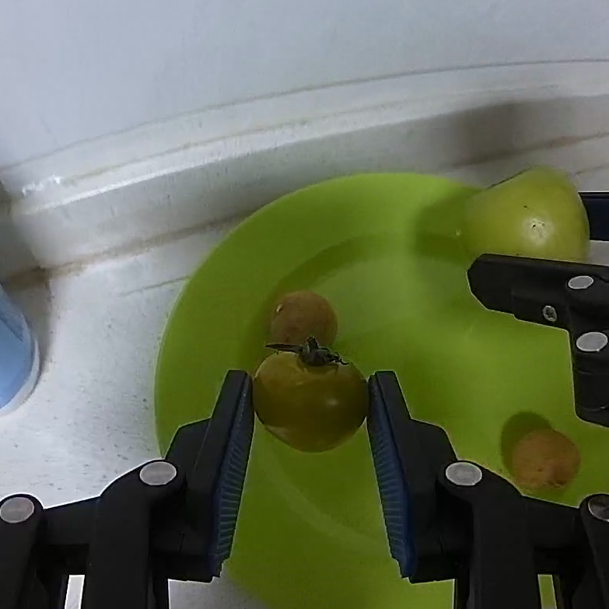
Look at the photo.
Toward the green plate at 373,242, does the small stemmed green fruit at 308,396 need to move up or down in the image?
Up
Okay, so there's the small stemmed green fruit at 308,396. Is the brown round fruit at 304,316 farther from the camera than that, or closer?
Farther
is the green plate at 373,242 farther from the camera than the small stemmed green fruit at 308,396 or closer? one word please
Farther
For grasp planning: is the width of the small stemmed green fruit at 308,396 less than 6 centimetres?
Yes
